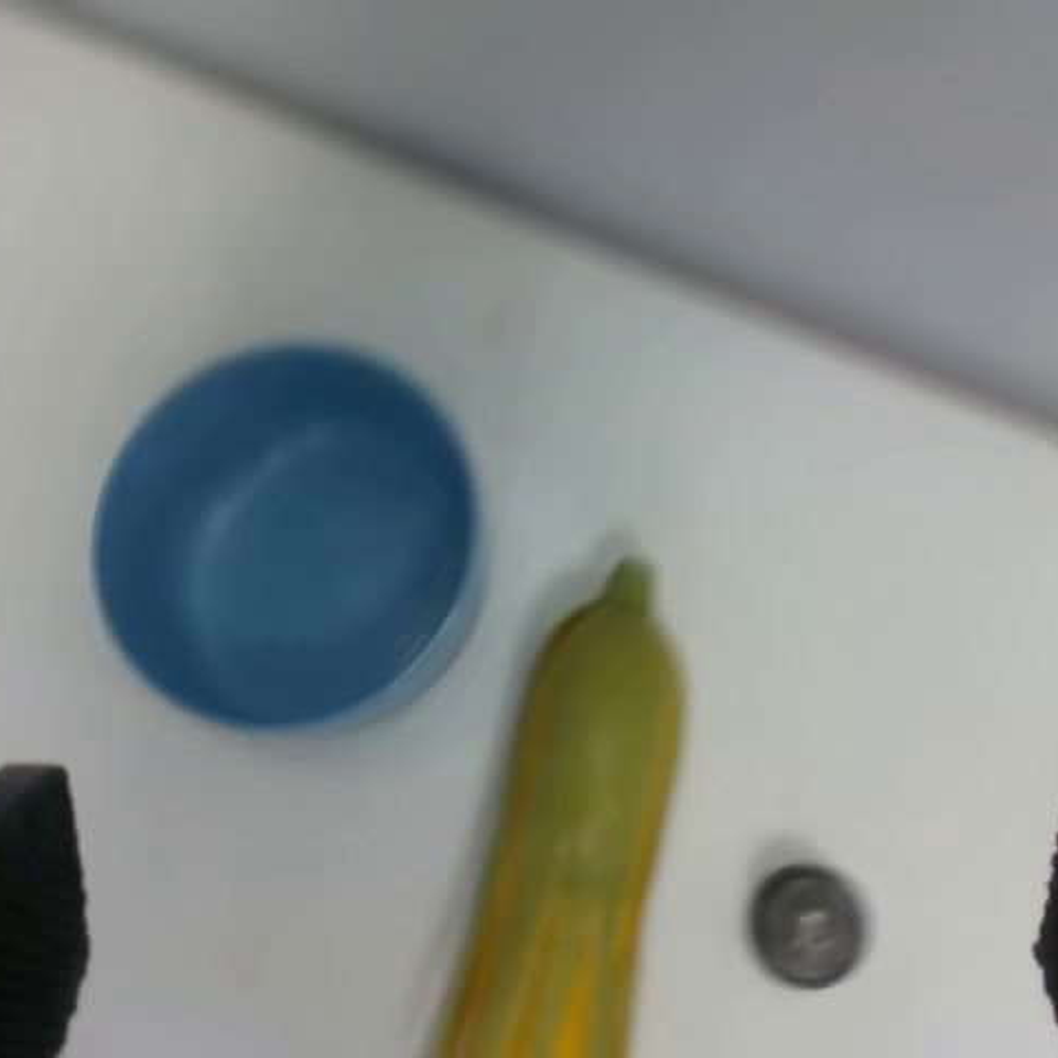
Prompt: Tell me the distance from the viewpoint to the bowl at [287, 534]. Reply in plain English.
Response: The scene depth at the bowl at [287, 534] is 448mm.

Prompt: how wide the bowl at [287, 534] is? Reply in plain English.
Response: The bowl at [287, 534] is approximately 119mm in width.

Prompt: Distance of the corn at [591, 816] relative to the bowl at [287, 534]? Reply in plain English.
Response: Going straight from the bowl at [287, 534] to the corn at [591, 816] covers 144mm.

